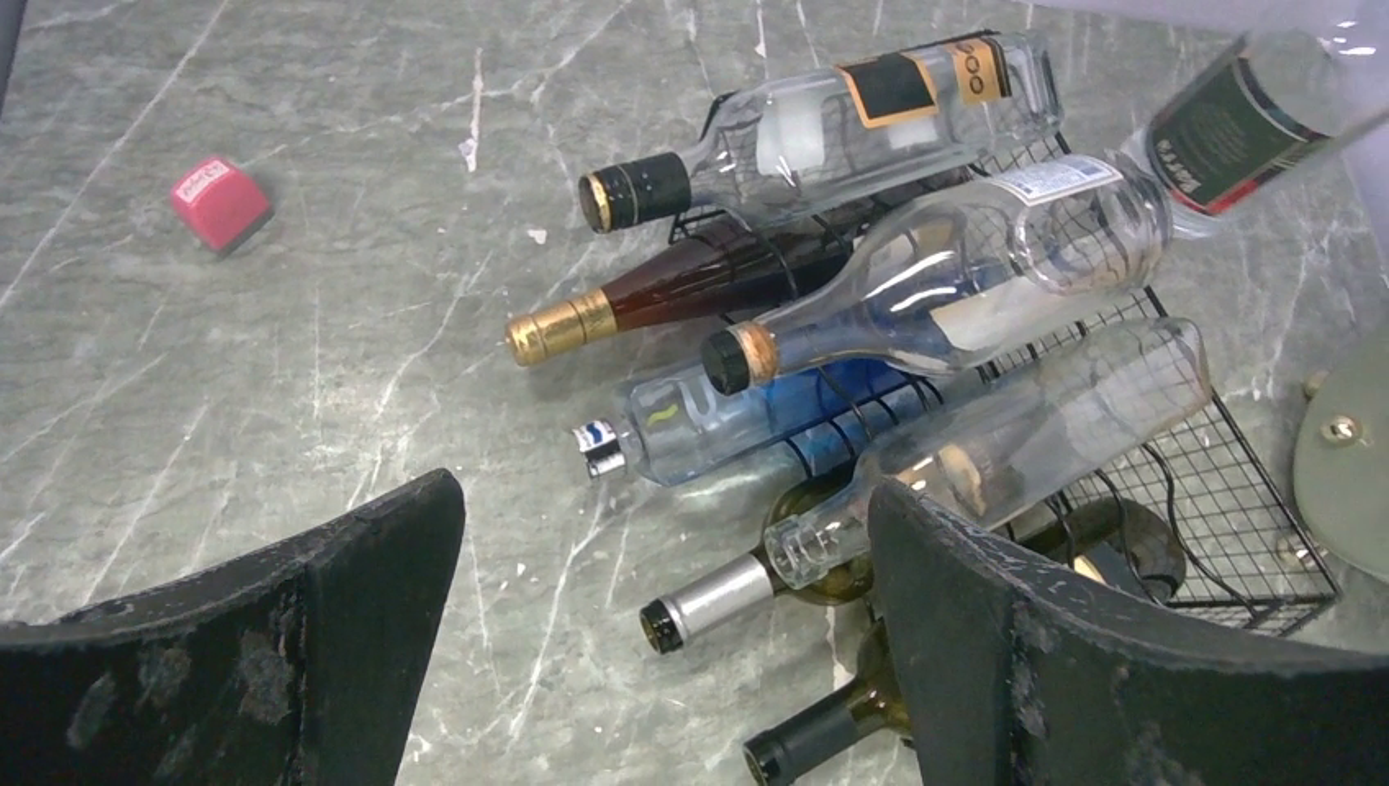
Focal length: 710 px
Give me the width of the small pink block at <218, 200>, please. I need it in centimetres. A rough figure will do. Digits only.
4
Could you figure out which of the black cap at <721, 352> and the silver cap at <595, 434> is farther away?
silver cap
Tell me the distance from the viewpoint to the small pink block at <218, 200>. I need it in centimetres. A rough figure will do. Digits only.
40
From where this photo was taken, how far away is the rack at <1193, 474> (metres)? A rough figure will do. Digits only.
0.54
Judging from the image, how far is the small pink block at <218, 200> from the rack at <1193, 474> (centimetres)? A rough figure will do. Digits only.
70
